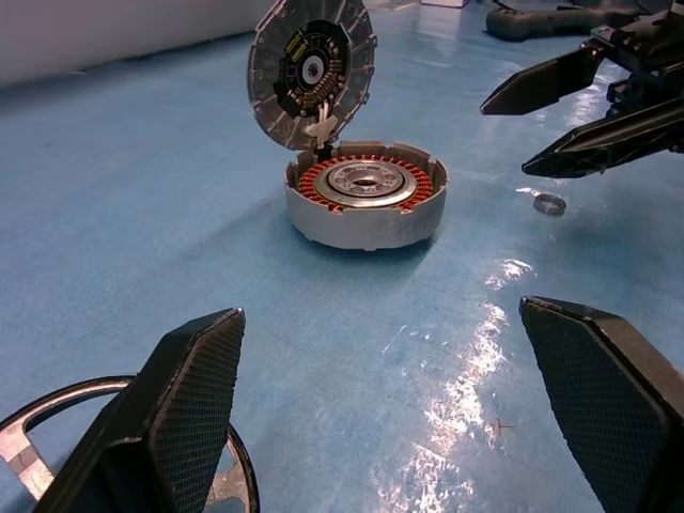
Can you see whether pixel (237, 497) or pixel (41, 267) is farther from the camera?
pixel (41, 267)
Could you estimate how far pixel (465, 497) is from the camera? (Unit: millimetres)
135
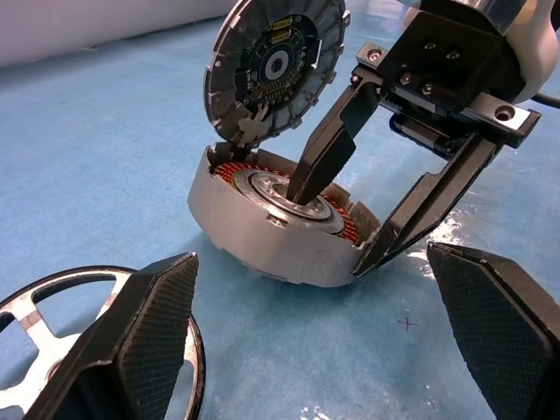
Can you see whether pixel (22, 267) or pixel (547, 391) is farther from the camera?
pixel (22, 267)
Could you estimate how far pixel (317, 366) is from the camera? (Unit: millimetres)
162
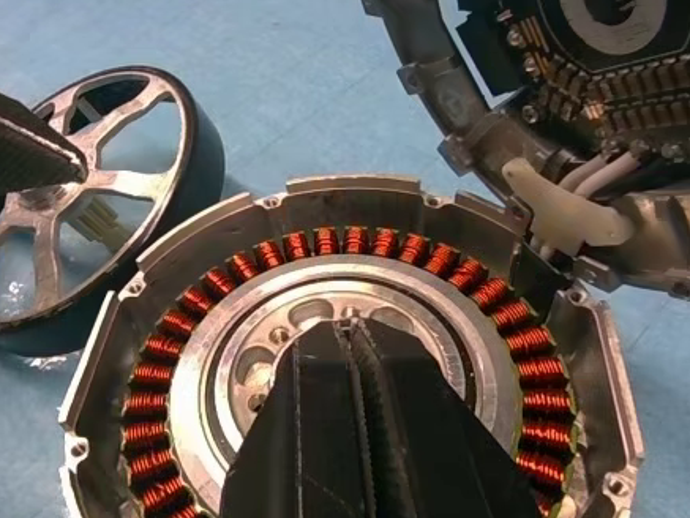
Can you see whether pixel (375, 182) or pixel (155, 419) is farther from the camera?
pixel (375, 182)
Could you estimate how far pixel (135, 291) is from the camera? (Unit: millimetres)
128
